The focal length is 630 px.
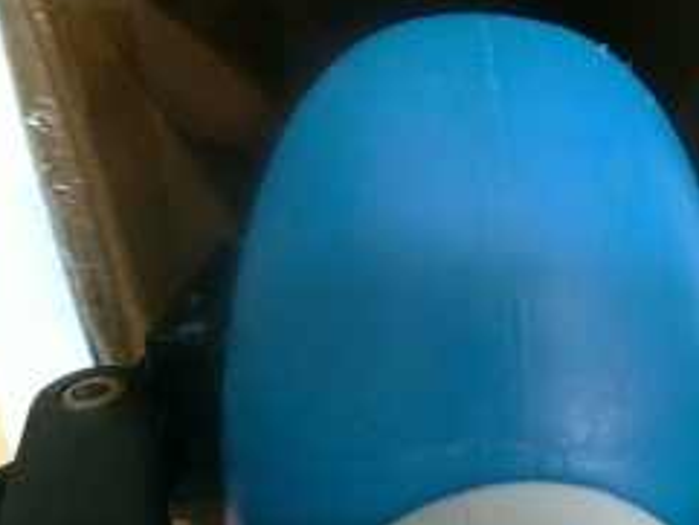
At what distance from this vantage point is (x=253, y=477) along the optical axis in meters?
0.068

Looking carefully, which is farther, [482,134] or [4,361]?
[4,361]

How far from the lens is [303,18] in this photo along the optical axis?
8.87 inches

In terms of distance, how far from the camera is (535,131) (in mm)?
69

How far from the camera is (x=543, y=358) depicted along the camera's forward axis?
0.062 m

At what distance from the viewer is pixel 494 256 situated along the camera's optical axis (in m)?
0.065

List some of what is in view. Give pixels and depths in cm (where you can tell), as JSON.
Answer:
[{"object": "brown box walls", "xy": [102, 158]}, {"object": "blue bottle", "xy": [485, 303], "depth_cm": 6.4}]

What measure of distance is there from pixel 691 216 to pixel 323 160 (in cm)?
4.3

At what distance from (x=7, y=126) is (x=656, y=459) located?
0.263 meters

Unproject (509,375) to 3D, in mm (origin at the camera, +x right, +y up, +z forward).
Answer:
(16, -11, 62)

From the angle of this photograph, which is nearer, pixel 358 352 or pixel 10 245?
pixel 358 352

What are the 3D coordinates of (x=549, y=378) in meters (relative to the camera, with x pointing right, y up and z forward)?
(0.020, -0.011, 0.062)

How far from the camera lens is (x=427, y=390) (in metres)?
0.063

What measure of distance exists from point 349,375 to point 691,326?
0.037 metres

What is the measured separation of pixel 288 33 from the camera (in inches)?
8.92

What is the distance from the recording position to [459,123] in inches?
2.75
